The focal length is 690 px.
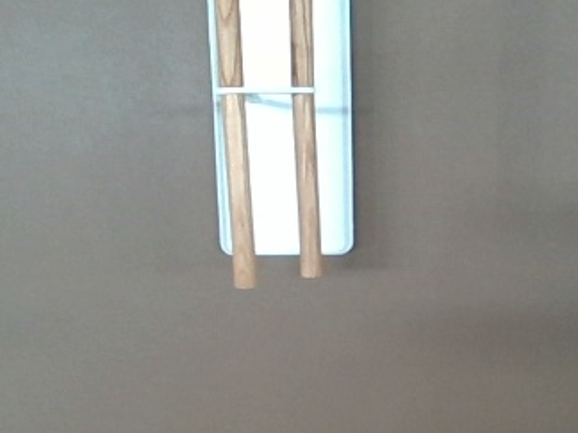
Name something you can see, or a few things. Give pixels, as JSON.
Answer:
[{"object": "rack", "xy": [280, 84]}]

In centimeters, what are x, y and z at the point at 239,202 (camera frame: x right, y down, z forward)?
(-2.9, -0.8, 43.0)

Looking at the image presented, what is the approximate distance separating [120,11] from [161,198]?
0.477 feet

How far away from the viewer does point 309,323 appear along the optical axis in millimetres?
566

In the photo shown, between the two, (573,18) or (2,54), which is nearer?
(573,18)

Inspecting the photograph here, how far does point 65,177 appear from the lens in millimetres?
579

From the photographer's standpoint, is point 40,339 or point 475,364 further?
point 40,339

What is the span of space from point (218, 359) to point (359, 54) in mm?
271

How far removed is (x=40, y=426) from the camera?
0.604 m

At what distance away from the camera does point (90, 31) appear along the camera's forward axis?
0.564 m

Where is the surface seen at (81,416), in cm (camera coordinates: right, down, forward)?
(-17.9, 17.3, 59.9)

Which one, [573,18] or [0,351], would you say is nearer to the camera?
[573,18]

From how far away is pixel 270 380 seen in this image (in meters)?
0.575

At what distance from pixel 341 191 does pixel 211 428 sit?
0.764 feet

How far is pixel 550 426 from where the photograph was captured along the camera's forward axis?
1.796 ft

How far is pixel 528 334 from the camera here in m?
0.542

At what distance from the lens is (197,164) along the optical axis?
1.849 ft

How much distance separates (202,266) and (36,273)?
14.0 centimetres
